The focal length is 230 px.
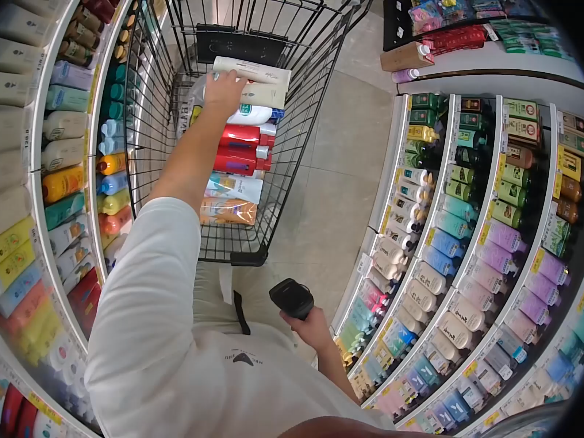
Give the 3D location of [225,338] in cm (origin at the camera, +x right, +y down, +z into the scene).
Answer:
(-8.5, 15.8, 25.6)

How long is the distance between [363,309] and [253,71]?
1496 mm

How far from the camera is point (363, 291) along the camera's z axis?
143.7 centimetres

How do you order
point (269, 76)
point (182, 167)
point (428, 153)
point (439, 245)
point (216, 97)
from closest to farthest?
1. point (182, 167)
2. point (216, 97)
3. point (269, 76)
4. point (439, 245)
5. point (428, 153)

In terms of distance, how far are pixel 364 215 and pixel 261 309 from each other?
103.6 cm

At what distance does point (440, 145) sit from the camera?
1.03 metres

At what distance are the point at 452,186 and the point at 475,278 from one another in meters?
0.45

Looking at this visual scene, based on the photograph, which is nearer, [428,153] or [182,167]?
[182,167]

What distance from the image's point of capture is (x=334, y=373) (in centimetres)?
40.0

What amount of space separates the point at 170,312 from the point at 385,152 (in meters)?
1.47

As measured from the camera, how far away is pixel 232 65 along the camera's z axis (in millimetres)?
465

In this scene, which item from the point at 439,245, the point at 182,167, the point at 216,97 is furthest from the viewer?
the point at 439,245

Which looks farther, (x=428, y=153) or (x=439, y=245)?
(x=428, y=153)

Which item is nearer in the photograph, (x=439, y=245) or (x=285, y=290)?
(x=285, y=290)

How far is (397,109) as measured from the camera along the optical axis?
47.29 inches

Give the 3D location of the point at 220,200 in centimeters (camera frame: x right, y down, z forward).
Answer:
(-20.6, -5.3, 62.1)

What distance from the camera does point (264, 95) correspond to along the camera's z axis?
52.9 centimetres

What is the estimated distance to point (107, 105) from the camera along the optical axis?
0.56 metres

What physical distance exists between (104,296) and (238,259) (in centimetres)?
39.1

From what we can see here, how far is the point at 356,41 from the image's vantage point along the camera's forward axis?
1024 mm

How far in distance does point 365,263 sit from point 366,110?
38.38 inches

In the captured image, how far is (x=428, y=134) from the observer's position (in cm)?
99.8

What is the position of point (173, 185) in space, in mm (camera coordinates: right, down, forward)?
(-143, -41, 243)
